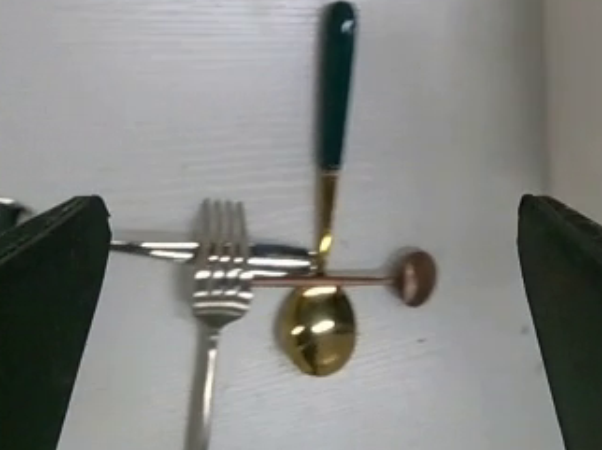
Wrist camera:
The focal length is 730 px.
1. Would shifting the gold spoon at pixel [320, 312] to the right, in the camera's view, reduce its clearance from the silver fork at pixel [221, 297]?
no
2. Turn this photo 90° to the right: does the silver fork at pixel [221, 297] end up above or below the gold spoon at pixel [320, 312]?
above
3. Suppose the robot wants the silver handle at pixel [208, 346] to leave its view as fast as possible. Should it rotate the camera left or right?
right
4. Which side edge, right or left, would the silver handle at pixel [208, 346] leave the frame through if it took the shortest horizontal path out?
left
